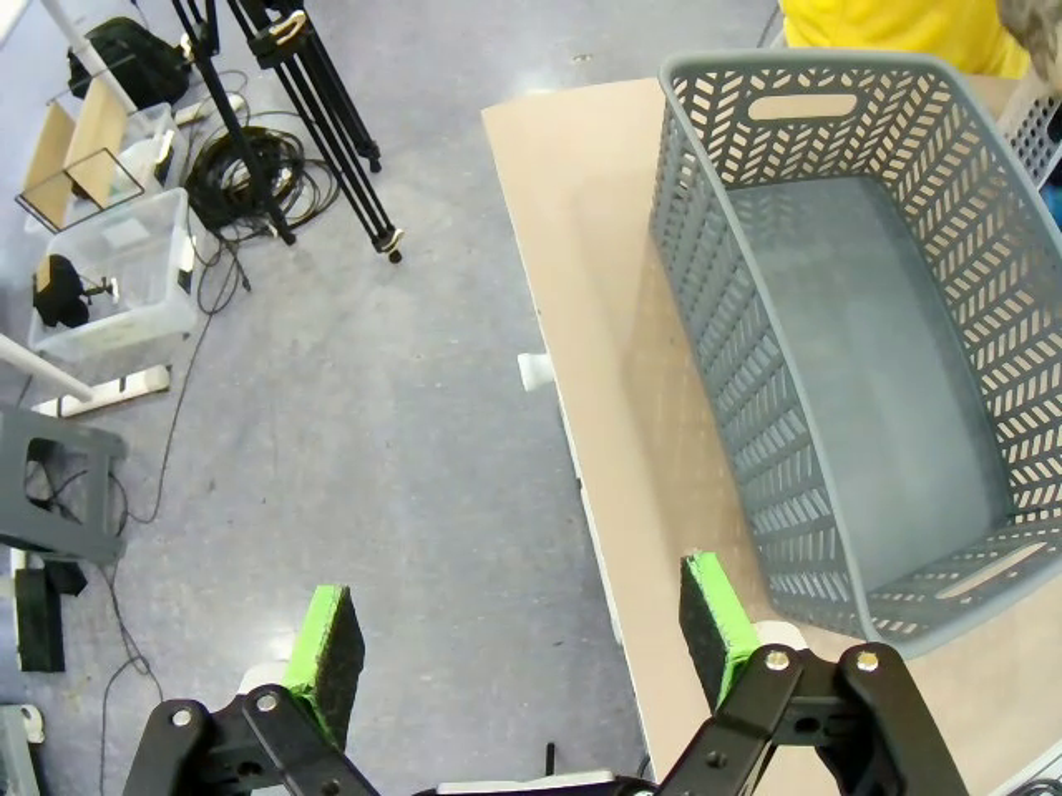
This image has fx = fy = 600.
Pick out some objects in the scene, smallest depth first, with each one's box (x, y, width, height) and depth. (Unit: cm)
gray plastic basket: [652, 50, 410, 605], 36.4 cm
wooden board: [483, 80, 579, 714], 40.1 cm
black tripod: [173, 0, 230, 262], 77.1 cm
gray plastic stool: [0, 405, 126, 160], 94.8 cm
wooden board: [23, 103, 52, 126], 119.9 cm
wooden board: [65, 80, 63, 129], 122.3 cm
clear plastic bin: [28, 189, 171, 173], 144.4 cm
black backpack: [68, 17, 123, 92], 147.7 cm
coiled black cable: [184, 124, 155, 118], 147.8 cm

